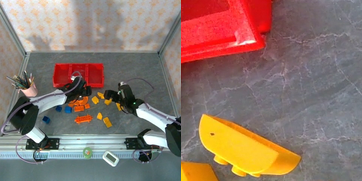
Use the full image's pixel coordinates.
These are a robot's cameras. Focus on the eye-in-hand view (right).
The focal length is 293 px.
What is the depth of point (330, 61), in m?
0.19
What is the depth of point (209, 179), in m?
0.20
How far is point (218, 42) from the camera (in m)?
0.20
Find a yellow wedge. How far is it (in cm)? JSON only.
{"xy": [247, 146], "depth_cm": 17.0}
